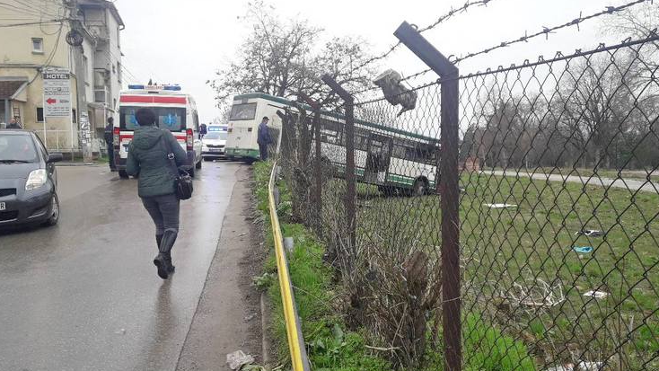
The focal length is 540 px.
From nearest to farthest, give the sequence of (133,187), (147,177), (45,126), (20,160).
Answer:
(147,177), (20,160), (133,187), (45,126)

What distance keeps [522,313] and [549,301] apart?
389mm

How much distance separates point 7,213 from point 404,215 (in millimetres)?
6838

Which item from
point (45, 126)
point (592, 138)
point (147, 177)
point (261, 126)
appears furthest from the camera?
point (45, 126)

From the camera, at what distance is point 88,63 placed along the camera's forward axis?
36.6 meters

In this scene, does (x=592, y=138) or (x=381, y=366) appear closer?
(x=592, y=138)

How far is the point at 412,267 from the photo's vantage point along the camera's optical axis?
3169mm

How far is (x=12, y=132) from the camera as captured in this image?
9.36 m

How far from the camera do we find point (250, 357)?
4227mm

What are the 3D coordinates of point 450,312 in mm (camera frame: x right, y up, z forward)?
(617, -646, 2780)

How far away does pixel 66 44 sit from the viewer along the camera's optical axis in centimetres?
3046

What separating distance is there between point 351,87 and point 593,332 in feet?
117

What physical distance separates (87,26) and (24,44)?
31.6 feet

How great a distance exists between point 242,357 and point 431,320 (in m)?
1.68

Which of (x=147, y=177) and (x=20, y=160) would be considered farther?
(x=20, y=160)

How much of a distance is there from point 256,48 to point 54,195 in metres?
32.0

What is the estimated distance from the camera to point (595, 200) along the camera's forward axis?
1020 cm

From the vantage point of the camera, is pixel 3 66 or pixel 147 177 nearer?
pixel 147 177

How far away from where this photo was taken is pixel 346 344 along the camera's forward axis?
380 cm

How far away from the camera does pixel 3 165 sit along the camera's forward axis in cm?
855

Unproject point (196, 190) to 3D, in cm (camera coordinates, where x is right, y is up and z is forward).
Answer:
(-336, -13, 1378)

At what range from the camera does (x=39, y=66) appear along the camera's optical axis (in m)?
29.8

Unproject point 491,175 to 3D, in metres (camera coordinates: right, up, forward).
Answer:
(0.83, 0.05, 2.77)
